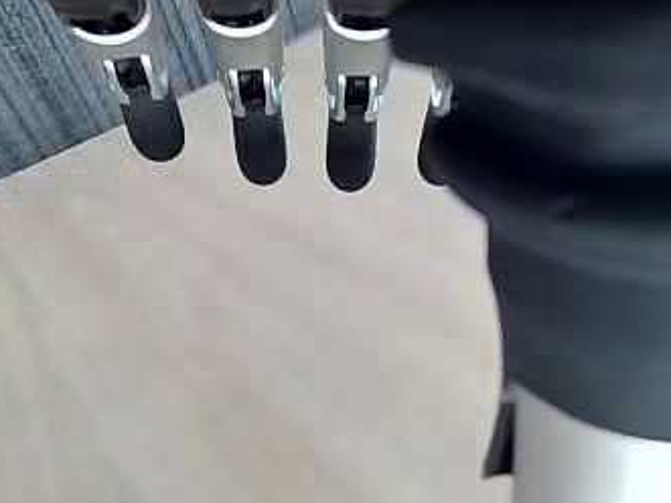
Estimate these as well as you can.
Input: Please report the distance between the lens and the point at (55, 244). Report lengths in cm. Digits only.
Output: 49.7
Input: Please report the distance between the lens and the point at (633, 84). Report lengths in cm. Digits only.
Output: 4.3
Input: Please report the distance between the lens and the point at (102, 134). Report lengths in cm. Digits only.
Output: 64.5
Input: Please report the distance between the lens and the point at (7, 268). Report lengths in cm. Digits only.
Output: 48.5
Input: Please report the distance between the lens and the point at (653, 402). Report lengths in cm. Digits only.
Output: 6.6
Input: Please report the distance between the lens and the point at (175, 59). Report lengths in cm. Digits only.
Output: 66.4
